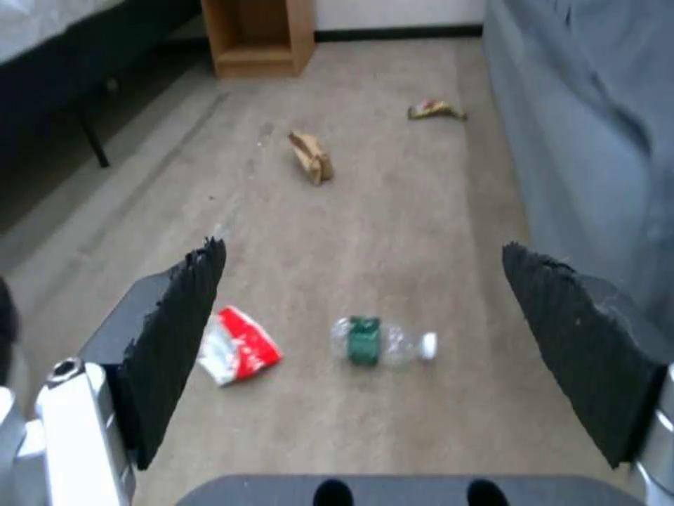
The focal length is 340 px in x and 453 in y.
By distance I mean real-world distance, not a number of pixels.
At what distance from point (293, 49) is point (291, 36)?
43mm

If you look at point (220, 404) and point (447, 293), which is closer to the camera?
point (220, 404)

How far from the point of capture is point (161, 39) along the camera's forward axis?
1.352 metres

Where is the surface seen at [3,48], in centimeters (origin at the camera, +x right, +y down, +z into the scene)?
(-77.4, -35.7, 78.6)

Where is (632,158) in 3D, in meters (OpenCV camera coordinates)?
(0.341, -0.084, 0.394)

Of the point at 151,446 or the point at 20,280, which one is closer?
the point at 151,446

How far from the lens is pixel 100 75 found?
1.086m

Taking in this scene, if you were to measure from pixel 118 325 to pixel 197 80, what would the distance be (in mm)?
1784

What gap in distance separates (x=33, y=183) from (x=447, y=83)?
1.502 m

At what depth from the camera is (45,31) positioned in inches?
34.11

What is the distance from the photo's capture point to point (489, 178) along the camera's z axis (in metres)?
0.927

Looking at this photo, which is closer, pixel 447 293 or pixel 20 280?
pixel 447 293

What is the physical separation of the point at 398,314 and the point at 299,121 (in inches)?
30.39

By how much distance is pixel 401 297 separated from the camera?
2.285ft

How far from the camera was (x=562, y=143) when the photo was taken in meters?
0.568

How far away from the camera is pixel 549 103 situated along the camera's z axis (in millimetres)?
645

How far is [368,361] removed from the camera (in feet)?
2.002

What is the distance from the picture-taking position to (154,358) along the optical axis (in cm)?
7.4

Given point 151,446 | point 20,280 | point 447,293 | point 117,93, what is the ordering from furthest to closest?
point 117,93
point 20,280
point 447,293
point 151,446

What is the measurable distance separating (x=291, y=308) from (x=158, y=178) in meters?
0.664

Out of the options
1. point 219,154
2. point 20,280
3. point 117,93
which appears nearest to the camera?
point 20,280

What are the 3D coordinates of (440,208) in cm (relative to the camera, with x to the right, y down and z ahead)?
(25.7, -8.8, 86.4)

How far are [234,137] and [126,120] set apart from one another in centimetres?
54.3
